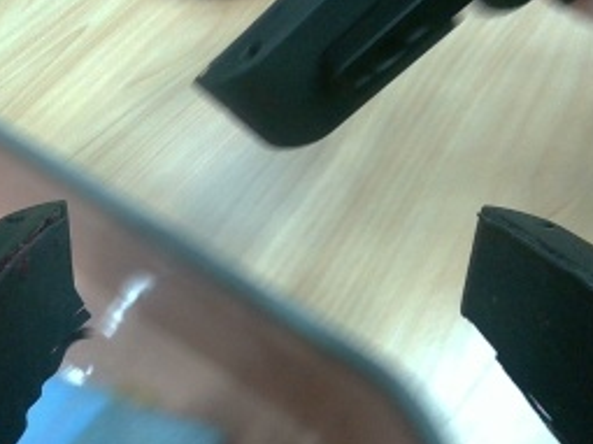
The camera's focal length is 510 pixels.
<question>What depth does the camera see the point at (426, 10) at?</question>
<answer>8.1 centimetres</answer>
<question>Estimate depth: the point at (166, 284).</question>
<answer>16.9 centimetres</answer>
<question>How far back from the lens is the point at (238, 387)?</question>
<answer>20.6 centimetres</answer>
